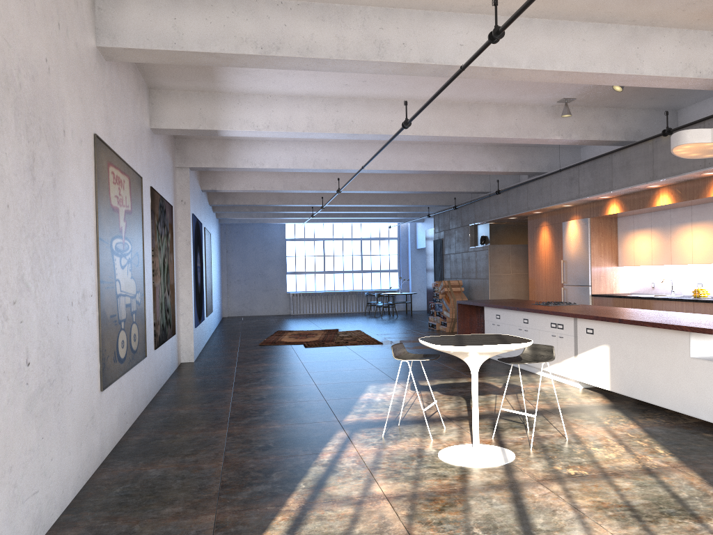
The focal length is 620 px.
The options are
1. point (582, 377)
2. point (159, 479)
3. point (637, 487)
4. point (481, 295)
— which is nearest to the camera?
point (637, 487)

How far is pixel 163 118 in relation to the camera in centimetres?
808

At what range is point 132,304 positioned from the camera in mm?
6512

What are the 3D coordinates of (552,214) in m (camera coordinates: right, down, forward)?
(3.47, -1.36, 12.61)

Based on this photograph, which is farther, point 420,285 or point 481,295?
point 420,285

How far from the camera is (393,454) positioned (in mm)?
5102

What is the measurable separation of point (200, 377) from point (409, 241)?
54.1 feet

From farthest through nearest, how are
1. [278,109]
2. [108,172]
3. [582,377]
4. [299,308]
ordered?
[299,308]
[278,109]
[582,377]
[108,172]

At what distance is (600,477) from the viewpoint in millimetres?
4423

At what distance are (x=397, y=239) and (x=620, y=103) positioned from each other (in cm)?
1639

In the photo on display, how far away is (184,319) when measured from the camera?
11005mm

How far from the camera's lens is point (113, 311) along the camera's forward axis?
18.3 ft

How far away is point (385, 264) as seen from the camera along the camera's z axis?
25.2 m

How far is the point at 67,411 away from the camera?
4.14m

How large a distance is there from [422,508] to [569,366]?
4.54 metres

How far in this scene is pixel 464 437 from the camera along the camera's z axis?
5.57 meters

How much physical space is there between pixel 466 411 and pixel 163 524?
364 centimetres

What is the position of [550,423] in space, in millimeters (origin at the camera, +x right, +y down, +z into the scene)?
(1634, 1391, 6003)

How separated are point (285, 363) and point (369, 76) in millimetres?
5138

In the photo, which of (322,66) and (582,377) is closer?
(322,66)

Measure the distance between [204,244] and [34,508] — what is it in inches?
445

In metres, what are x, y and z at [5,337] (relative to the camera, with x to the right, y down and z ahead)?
(-1.91, 0.29, 3.13)

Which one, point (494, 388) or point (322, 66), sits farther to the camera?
point (494, 388)
